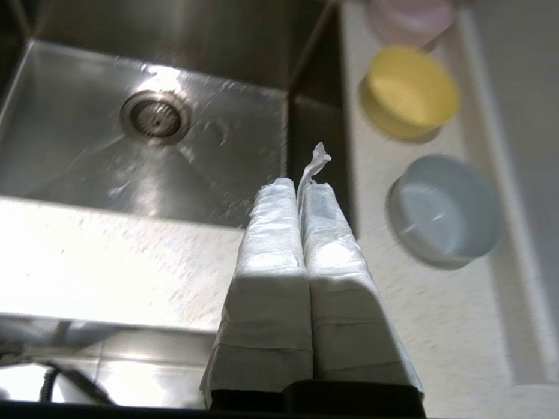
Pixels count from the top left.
how far is it the counter to the grey bowl at x=443, y=209
[a] 2.6 inches
[b] 4.5 inches
Answer: b
how far is it the sink to the drain
[a] 4.1 inches
[b] 7.1 inches
Answer: a
width check, the drain vs 2 inches: is it wider
[a] Yes
[b] No
Answer: a
In terms of depth, which comes first from the camera: the counter or the sink?
[a] the counter
[b] the sink
Answer: a
From this vantage point, how far off is the pink bowl at x=407, y=18?
[a] 11.7 inches
[b] 20.6 inches
Answer: b
